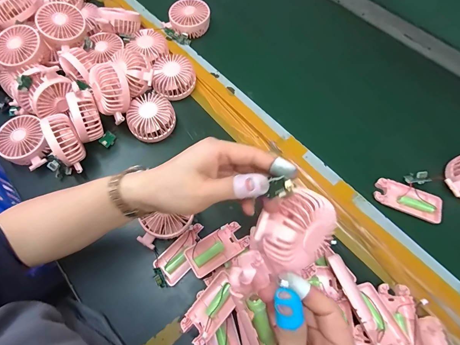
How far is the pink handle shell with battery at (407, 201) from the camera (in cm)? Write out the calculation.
Endpoints: (374, 185), (442, 211)
Actual size ≈ 11.4 cm
Apparent size = √((442 - 374)² + (211 - 185)²) = 73 px
Focal length ≈ 270 px
Depth = focal length × actual size / apparent size = 270 × 11.4 / 73 = 42.2 cm
